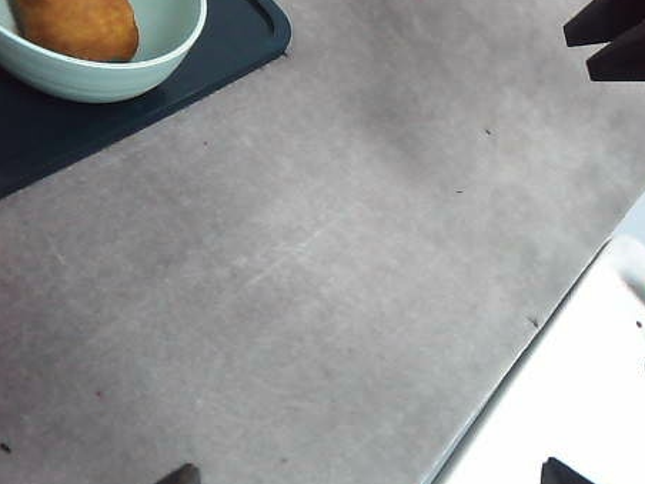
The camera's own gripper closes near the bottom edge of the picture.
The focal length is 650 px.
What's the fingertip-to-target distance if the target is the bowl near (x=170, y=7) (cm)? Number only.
34.0
